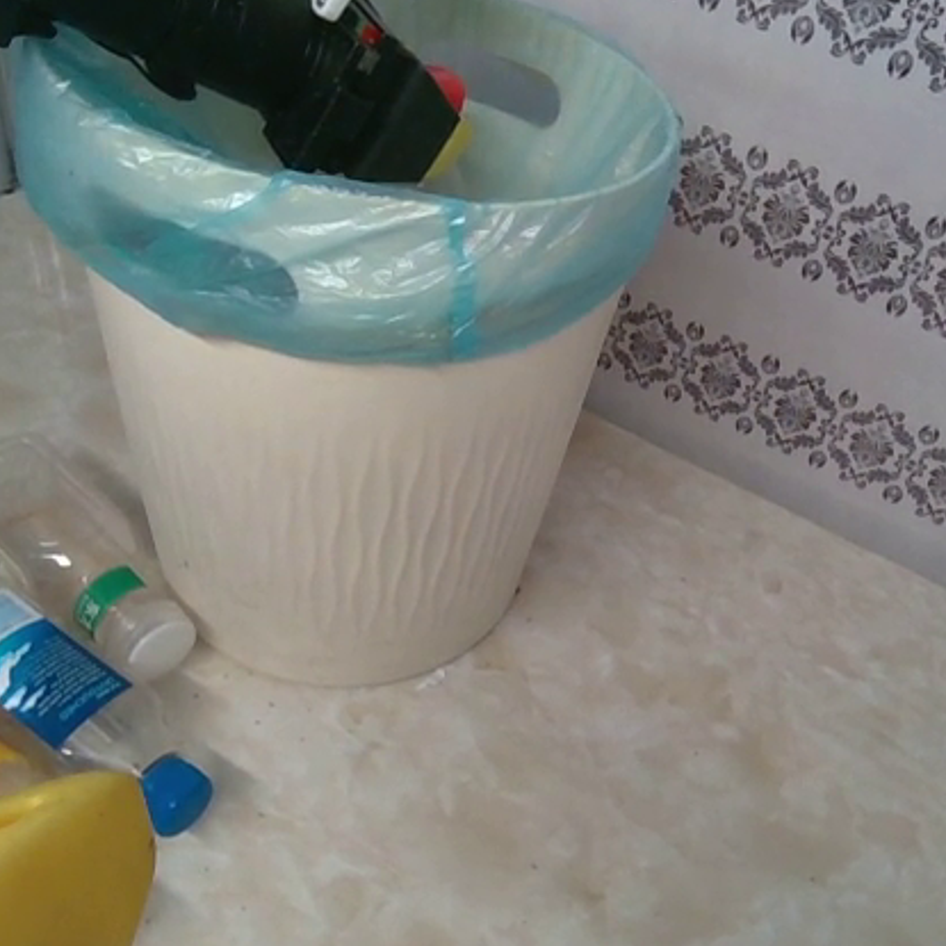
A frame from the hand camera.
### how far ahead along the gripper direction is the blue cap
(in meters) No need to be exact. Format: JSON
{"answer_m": 0.22}

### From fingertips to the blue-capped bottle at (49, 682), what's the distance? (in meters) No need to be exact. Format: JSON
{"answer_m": 0.38}

